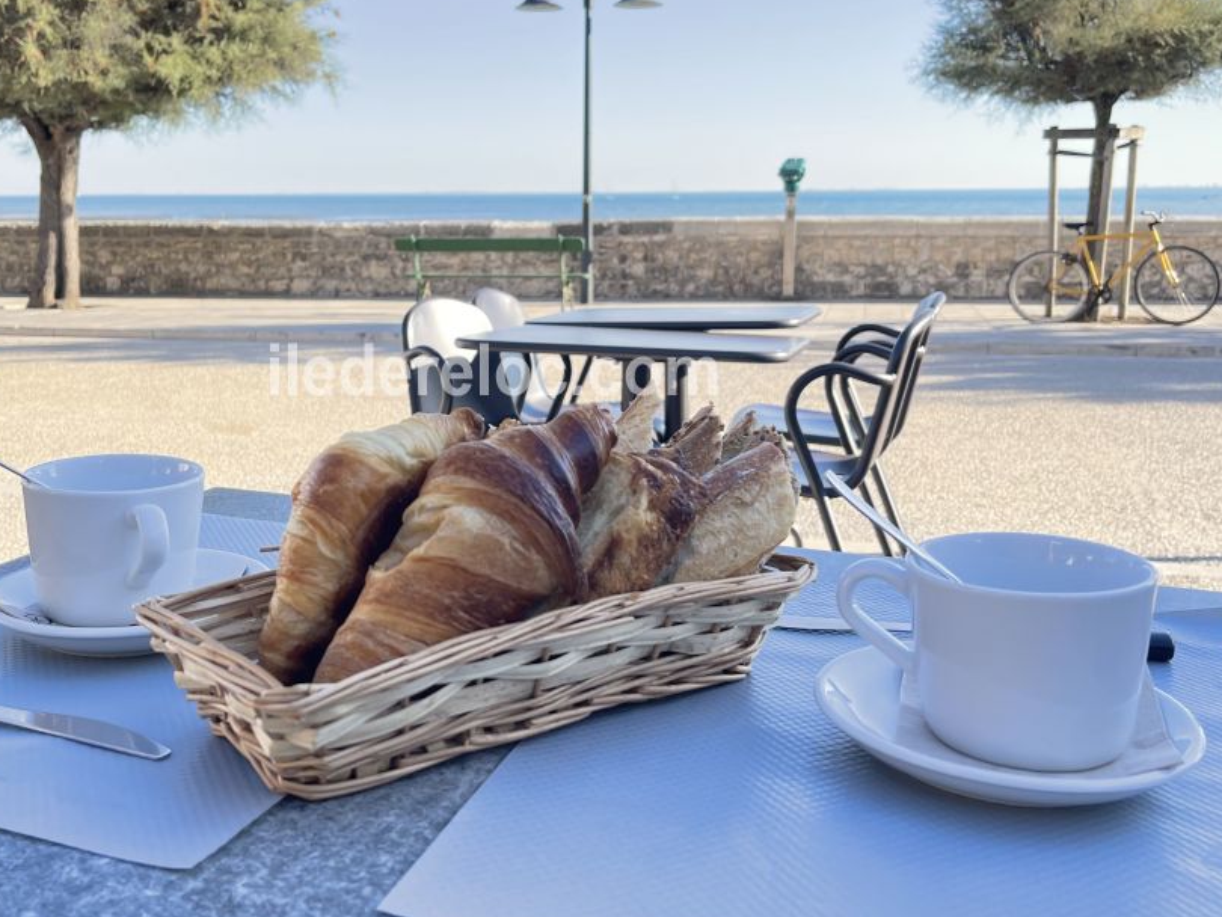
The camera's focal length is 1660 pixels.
Tell me the distance from the camera to the white coffee cup at pixel (1022, 646). A rough figure will do.
60 centimeters
Camera-to-wicker basket at pixel (457, 676) range? A rough figure will do.
61 centimeters
Estimate depth: the white saucer at pixel (970, 777). A rough figure will do.
59 centimeters
I want to know how far the croissant at pixel (478, 542) is from the camera. A rough figure will do.
62 centimeters
how far apart the white coffee cup at pixel (1022, 646) and the croissant at pixel (478, 542)
A rough figure will do.
20 centimeters
how far is the white saucer at pixel (970, 777) from the wicker basket at pixel (457, 676) in real life
A rough figure will do.
19 centimeters
i need the depth for the spot at pixel (527, 693)
A rough figure will do.
65 centimeters
How far back from the lens is the spot at pixel (433, 602)? A rough figure will do.
62 centimeters
